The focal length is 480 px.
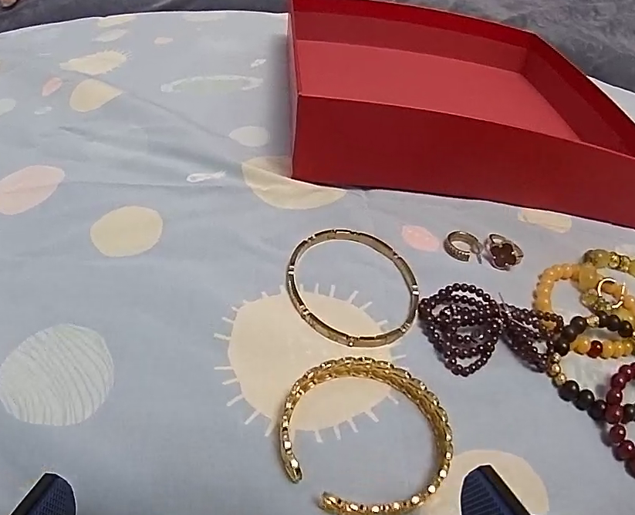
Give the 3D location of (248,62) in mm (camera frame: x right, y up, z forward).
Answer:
(-53, 163, 368)

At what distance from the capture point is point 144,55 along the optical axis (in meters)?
0.377

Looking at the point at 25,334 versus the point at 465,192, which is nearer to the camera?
the point at 25,334

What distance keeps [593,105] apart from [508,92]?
8.5cm

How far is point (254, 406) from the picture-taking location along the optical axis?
154mm

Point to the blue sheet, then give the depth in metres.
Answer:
(48, 265), 0.190 metres

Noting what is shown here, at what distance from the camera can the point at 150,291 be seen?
0.185 metres

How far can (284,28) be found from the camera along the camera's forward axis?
44.4 centimetres

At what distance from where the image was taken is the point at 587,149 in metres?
0.227

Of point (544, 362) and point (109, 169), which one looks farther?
point (109, 169)

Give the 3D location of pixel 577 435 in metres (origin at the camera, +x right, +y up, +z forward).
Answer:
(0.105, -0.065, 0.159)

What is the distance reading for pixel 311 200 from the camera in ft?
0.776

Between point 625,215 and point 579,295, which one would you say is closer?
point 579,295

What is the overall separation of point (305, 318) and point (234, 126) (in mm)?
155

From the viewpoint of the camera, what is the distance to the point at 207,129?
28.1 centimetres

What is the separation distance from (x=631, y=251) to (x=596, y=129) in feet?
0.411

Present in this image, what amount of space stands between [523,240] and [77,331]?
0.718 ft

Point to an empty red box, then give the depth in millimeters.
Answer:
(457, 173), 245 millimeters

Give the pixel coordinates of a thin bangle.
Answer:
(352, 297)

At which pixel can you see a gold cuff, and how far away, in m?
(368, 439), 0.151 m

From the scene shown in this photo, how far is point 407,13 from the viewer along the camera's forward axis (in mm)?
399
